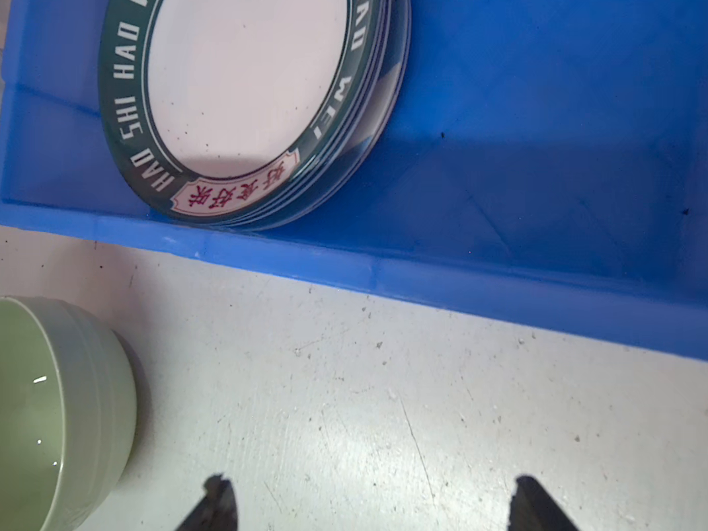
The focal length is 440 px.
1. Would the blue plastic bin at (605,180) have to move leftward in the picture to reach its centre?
yes
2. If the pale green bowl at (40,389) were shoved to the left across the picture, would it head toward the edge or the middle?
the edge
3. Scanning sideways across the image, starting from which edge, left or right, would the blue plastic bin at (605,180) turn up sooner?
right
